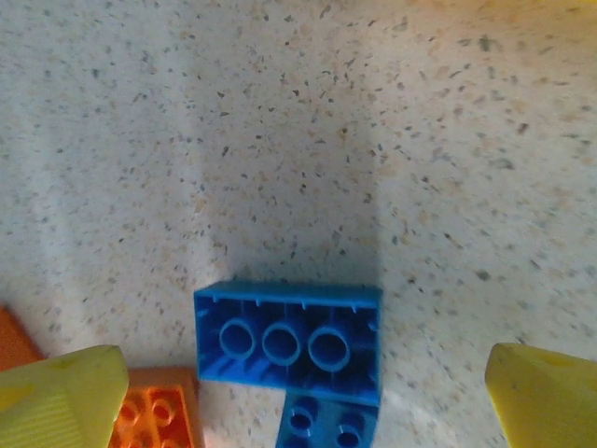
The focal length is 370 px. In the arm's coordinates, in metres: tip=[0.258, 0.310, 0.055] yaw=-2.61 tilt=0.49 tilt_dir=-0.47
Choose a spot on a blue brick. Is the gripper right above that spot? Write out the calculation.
Blue brick: pixel (288, 341)
Spot straight below the gripper: (325, 333)
Offset right in the picture ≈ -0.013 m
Offset up in the picture ≈ -0.004 m
Picture right, in the arm's axes = (cos(yaw), sin(yaw)) = (cos(-2.61), sin(-2.61)) = (-0.862, -0.507)
Picture up, in the arm's axes = (-sin(yaw), cos(yaw)) = (0.507, -0.862)
Move = offset right * picture right + offset up * picture up = -0.013 * (-0.862, -0.507) + (-0.004) * (0.507, -0.862) = (0.009, 0.010) m
New position = tip + move = (0.258, 0.310) + (0.009, 0.010) = (0.267, 0.320) m
Length of the move = sqrt(0.009^2 + 0.010^2) = 0.013 m
Lined up (within 0.02 m)? 0.013 < 0.02, so yes
